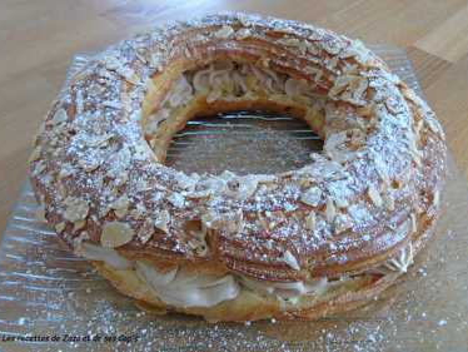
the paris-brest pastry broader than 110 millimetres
Yep
